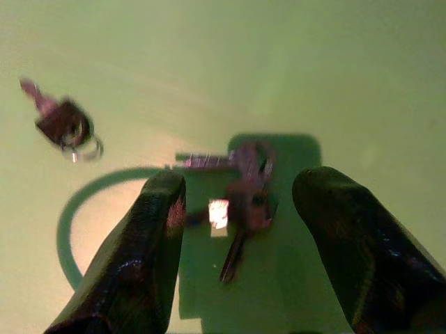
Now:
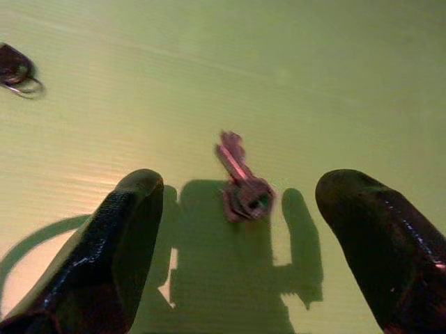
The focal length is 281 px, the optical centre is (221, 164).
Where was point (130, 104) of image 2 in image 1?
hidden
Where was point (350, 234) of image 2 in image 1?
on the gripper
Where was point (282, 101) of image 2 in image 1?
hidden
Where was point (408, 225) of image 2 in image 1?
on the gripper
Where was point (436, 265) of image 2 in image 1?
on the gripper
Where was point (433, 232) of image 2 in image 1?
on the gripper
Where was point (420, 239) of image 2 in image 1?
on the gripper
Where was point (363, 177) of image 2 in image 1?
on the gripper
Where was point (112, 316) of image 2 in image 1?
on the gripper
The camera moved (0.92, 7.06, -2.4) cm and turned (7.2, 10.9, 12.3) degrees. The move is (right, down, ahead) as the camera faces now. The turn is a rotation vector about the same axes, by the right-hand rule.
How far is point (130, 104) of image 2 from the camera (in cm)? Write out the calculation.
Match in image 1: hidden, so can't triangulate
Estimated depth ~ 14.4 cm
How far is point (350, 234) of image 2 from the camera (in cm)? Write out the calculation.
Match in image 1: it moves with the camera, so can't triangulate
Estimated depth ~ 8.5 cm
